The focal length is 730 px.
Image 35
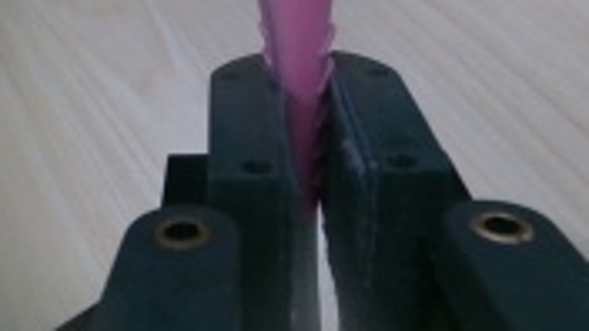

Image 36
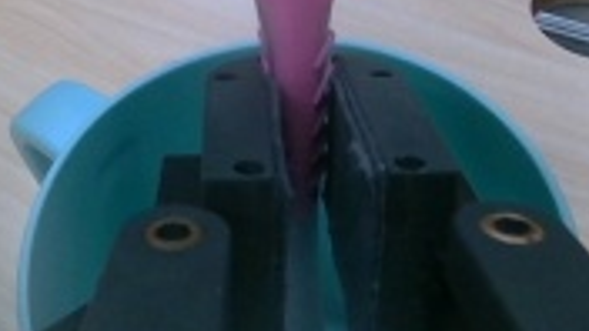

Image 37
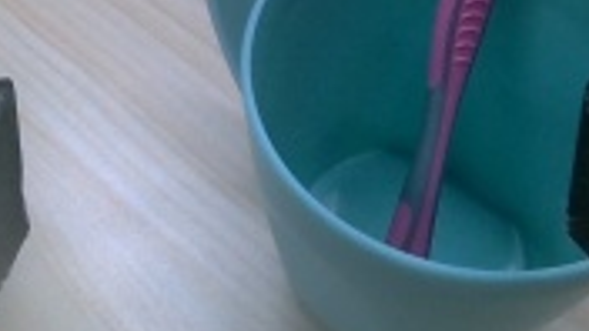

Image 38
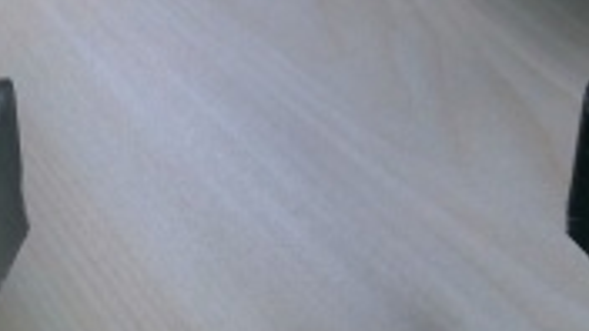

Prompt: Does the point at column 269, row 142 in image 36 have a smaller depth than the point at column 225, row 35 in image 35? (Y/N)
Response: Y

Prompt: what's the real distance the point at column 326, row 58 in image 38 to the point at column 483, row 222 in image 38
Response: 5.4 cm

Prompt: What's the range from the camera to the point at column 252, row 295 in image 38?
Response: 16.2 cm

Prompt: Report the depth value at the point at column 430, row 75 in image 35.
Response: 30.9 cm

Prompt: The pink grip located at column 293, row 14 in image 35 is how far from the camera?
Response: 9.8 cm

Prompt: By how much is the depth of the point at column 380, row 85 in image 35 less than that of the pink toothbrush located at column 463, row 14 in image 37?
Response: 6.2 cm

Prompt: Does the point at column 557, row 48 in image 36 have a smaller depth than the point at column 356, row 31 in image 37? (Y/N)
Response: N

